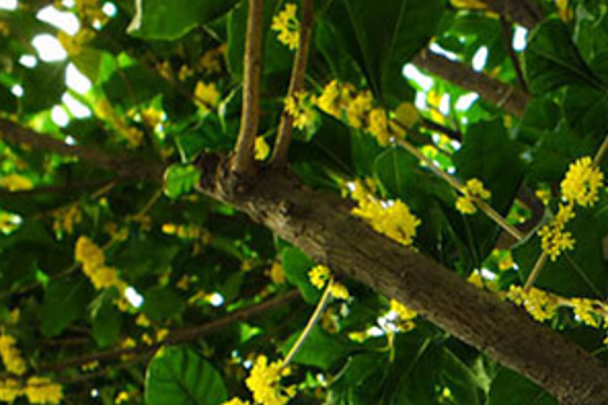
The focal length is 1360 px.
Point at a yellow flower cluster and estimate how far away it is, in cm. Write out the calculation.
Location: (366, 112)
Endpoints: (321, 95), (407, 128)
Apparent size = sqrt((407 - 321)**2 + (128 - 95)**2) = 92 px
Physical size ~ 7.2 cm
Distance = focal length * physical size / apparent size = 1360 * 7.2 / 92 = 106.4 cm
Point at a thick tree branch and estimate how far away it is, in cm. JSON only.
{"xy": [518, 350], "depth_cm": 93.4}
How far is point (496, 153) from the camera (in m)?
1.041
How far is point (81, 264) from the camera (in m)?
1.549
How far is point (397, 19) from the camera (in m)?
1.030
